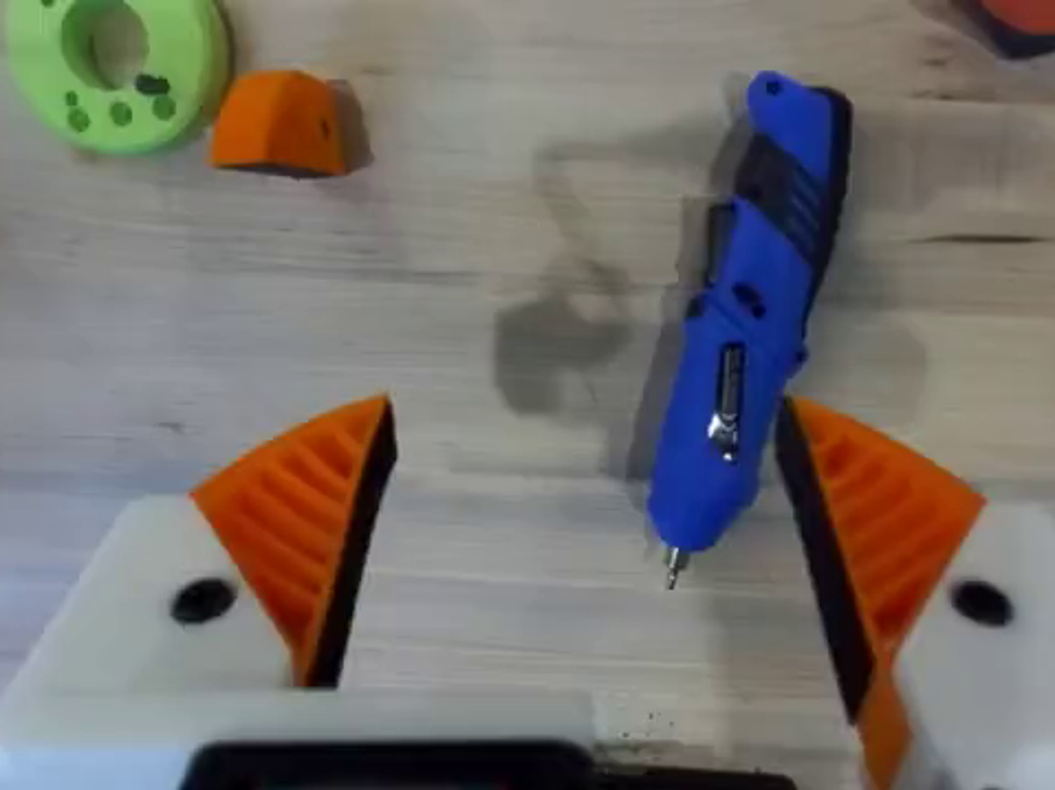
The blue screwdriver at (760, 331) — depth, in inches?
It's roughly 13 in from the lens.
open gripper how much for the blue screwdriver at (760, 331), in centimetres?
I'd put it at 5 cm.
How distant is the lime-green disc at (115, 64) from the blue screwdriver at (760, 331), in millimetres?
Somewhere around 304 mm.
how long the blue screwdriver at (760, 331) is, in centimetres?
I'd guess 20 cm.
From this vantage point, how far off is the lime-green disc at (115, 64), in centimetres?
Maybe 35 cm.
